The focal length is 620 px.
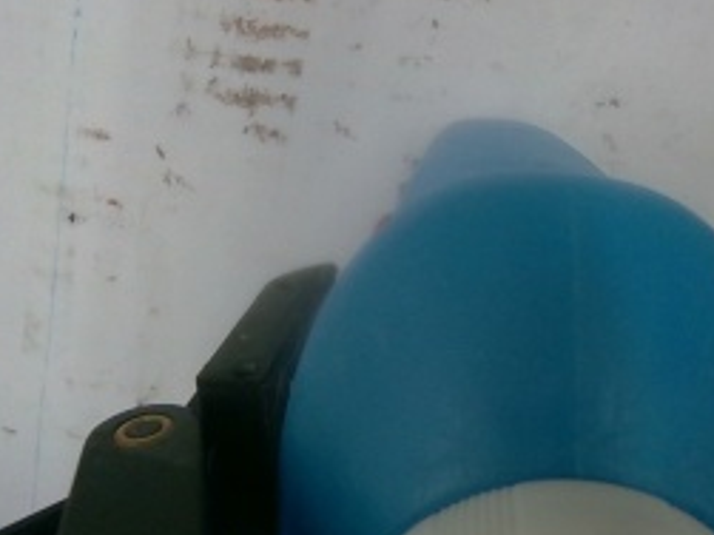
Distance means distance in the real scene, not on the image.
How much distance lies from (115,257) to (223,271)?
0.132 ft

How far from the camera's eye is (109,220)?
23.5cm

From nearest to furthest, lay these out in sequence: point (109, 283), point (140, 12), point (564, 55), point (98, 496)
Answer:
point (98, 496), point (564, 55), point (140, 12), point (109, 283)

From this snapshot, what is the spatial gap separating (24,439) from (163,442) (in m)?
0.23

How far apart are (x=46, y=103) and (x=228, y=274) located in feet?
0.28

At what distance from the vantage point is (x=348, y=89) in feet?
0.69

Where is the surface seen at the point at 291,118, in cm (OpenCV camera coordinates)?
(-2.1, -5.1, 21.5)

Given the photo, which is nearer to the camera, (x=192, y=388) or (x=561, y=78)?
(x=561, y=78)

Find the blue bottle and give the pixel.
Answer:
(544, 357)

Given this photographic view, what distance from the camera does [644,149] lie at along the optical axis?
197mm

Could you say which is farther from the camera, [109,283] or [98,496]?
[109,283]

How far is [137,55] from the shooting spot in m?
0.22

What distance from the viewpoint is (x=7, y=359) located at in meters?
0.26

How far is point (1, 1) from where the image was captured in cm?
22.2

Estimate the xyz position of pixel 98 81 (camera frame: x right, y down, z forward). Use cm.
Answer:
(-8.7, -6.4, 22.3)

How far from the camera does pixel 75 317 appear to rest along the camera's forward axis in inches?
9.72

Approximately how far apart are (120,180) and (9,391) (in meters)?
0.10

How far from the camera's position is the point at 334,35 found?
0.678 feet
